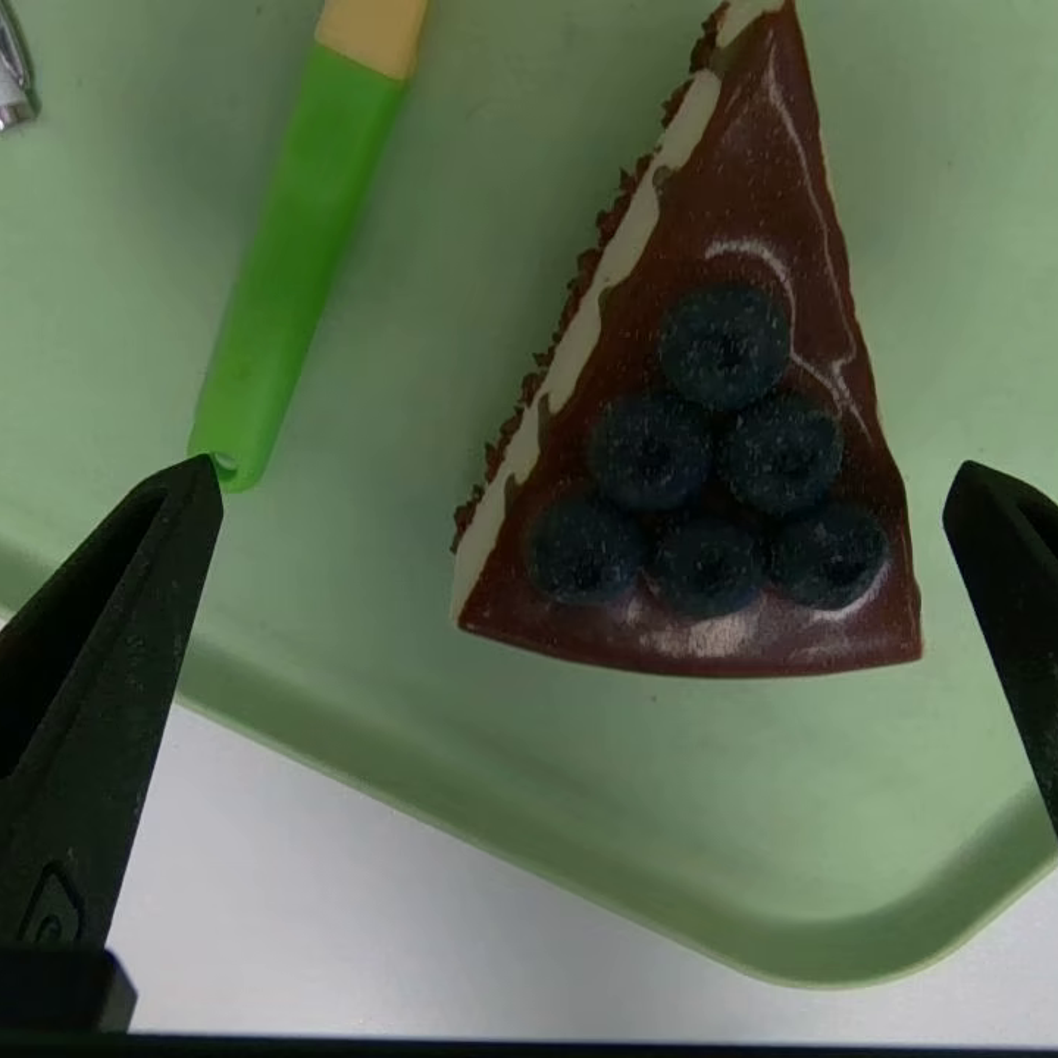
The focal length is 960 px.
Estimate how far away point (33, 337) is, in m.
0.17
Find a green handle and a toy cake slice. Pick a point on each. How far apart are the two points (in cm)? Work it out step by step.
Green handle: pixel (343, 108), depth ≈ 13.8 cm
Toy cake slice: pixel (682, 519), depth ≈ 12.5 cm
Difference across the image ≈ 7.6 cm
Depth difference = 13.8 - 12.5 = 1.3 cm
Distance = √(difference across the image² + depth difference²) = √(7.6² + 1.3²) = 7.7 cm
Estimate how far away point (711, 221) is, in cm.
11.5
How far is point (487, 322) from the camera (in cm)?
16.4
